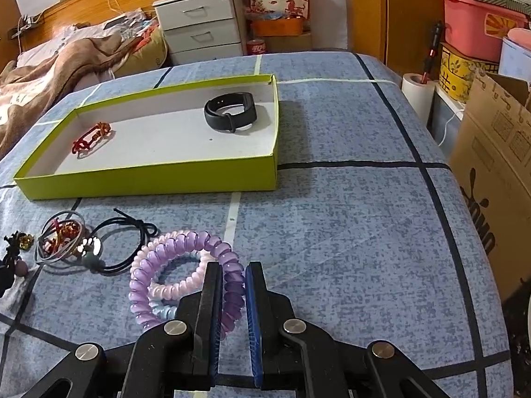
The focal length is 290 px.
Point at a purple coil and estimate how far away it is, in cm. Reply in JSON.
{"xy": [185, 243], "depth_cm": 13.1}
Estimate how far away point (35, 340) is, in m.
0.150
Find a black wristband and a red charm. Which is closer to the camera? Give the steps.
Black wristband: pixel (226, 121), depth ≈ 26.8 cm
Red charm: pixel (99, 129), depth ≈ 31.8 cm
Comparison: 26.8 < 31.8
Closer: black wristband
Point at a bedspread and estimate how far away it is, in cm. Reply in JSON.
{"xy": [363, 232], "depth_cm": 17.2}
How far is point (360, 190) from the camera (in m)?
0.197
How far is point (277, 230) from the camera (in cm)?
18.8
